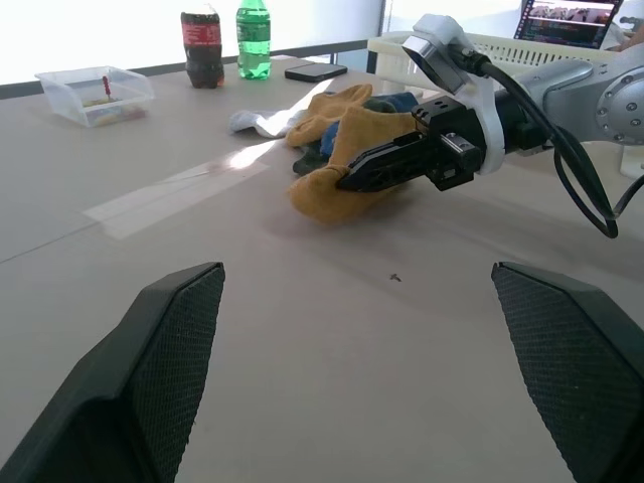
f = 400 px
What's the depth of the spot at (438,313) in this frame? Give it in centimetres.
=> 24.1 cm.
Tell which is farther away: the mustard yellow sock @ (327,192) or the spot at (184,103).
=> The spot at (184,103).
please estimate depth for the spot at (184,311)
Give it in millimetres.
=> 78 mm.
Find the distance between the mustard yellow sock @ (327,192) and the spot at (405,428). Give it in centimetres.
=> 18.3 cm.
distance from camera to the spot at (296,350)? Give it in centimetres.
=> 21.3 cm.
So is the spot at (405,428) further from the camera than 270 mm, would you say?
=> No.
